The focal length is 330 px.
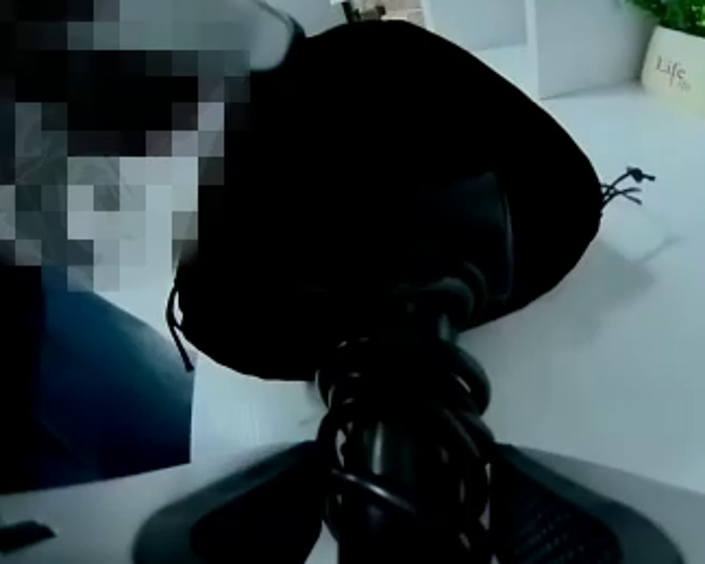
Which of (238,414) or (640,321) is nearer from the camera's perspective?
(640,321)

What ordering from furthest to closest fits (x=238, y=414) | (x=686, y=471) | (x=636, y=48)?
1. (x=636, y=48)
2. (x=238, y=414)
3. (x=686, y=471)

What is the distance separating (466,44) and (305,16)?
209.9 centimetres

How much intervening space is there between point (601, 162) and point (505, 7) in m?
0.447

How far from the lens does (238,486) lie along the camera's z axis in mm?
76

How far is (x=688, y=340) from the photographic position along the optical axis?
0.350 ft

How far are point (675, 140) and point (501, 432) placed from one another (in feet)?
0.963

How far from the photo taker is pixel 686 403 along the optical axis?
0.303ft

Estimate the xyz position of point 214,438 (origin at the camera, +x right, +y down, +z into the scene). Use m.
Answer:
(-0.074, 0.080, 0.161)

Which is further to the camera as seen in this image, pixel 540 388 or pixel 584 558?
pixel 540 388

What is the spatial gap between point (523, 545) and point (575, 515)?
0.097 feet

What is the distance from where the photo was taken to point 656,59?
0.222m

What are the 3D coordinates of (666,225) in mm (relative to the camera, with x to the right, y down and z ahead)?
(196, -38, 149)

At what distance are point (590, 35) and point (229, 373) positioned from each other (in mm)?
463

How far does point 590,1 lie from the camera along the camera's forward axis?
0.227m

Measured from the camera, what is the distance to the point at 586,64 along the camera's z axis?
0.275m

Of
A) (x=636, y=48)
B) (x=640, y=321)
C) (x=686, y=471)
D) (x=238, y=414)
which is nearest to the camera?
(x=686, y=471)

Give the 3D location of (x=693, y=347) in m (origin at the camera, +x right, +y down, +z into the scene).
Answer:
(0.158, 0.031, 0.104)

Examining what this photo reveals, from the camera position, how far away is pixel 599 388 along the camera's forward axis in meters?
0.116

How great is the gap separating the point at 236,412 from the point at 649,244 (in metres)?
0.255

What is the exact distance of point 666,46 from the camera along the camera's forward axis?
0.201 m

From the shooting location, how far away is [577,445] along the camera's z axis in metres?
0.106

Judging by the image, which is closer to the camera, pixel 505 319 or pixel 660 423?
pixel 660 423
